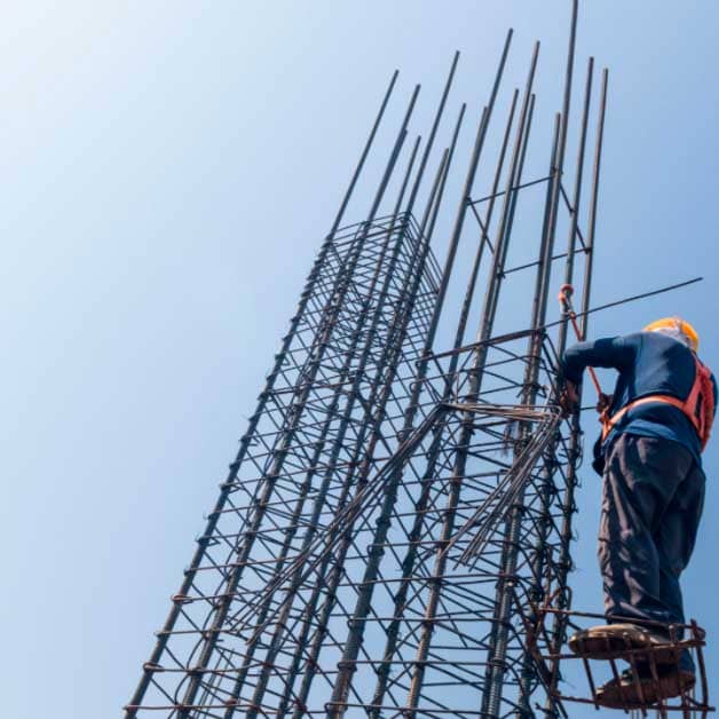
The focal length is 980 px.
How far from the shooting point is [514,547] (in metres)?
9.36

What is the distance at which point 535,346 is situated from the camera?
10.5 metres

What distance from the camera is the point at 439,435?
10539 millimetres

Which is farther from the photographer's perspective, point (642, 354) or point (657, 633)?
point (642, 354)

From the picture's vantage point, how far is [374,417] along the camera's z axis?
15.2m

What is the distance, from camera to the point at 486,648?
30.1 ft

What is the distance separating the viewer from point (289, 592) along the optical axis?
1062 centimetres

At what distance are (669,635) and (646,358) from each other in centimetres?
223

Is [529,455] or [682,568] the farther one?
[529,455]

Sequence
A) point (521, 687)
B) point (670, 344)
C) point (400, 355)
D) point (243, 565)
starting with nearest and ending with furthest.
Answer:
point (670, 344)
point (521, 687)
point (243, 565)
point (400, 355)

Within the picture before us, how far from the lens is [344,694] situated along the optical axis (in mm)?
9422

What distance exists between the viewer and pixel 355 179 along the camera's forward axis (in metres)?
18.9

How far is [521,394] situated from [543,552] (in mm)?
1760

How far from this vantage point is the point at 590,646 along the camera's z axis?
6.57 metres

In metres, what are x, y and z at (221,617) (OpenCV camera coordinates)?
(-1.87, 3.49, 13.28)

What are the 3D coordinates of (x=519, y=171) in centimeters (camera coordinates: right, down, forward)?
(214, -253, 1317)

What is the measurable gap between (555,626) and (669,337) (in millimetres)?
3391

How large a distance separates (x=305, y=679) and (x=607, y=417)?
6.82 metres

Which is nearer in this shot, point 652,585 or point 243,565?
point 652,585

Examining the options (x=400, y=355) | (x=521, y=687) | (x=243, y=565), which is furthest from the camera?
(x=400, y=355)

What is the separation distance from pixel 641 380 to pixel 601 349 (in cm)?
53

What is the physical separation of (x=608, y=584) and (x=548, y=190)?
21.6 ft

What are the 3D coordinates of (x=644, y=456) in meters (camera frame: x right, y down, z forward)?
(2.07, 0.70, 7.13)
